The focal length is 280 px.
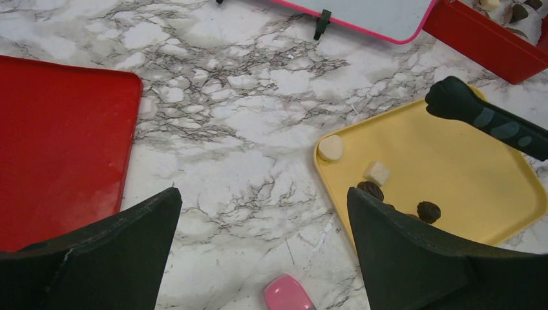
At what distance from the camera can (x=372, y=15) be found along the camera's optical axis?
1.301 ft

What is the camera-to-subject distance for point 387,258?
3.83 inches

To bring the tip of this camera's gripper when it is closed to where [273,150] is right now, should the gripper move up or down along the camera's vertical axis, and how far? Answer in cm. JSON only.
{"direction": "up", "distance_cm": 2.9}

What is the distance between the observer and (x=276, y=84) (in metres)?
0.388

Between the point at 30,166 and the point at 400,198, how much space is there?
1.449ft

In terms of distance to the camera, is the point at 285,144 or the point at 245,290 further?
the point at 285,144

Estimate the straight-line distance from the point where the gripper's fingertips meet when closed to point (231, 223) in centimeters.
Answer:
19.0

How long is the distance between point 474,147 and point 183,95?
0.424 m

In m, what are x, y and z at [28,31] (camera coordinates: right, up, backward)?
(-0.311, 0.160, -0.349)

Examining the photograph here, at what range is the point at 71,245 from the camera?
0.241ft

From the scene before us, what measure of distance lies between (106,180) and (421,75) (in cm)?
46.4

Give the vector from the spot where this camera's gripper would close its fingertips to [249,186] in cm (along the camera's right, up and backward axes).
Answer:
(-2.5, -1.5, -19.2)

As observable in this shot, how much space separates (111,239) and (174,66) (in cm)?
33.0

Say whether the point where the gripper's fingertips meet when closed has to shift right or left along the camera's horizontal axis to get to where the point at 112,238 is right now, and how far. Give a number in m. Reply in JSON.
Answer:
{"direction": "left", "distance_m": 0.043}

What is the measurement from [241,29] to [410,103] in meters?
0.268

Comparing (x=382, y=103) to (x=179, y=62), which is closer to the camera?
(x=179, y=62)

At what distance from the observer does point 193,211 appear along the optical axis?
32.1cm

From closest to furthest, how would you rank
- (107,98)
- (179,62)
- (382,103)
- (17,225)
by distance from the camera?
(17,225), (107,98), (179,62), (382,103)

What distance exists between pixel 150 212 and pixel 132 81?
297 millimetres

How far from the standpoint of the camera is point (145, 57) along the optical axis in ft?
1.200

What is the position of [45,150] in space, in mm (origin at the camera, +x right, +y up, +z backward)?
(-259, 9, -310)

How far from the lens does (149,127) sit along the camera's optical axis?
1.116 ft

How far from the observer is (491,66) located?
18.11 inches

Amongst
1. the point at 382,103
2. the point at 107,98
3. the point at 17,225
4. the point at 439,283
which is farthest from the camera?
the point at 382,103

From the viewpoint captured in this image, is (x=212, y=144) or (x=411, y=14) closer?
(x=212, y=144)

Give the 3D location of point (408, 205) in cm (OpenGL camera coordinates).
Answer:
(17.5, -6.2, -36.8)

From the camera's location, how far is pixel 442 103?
0.295 meters
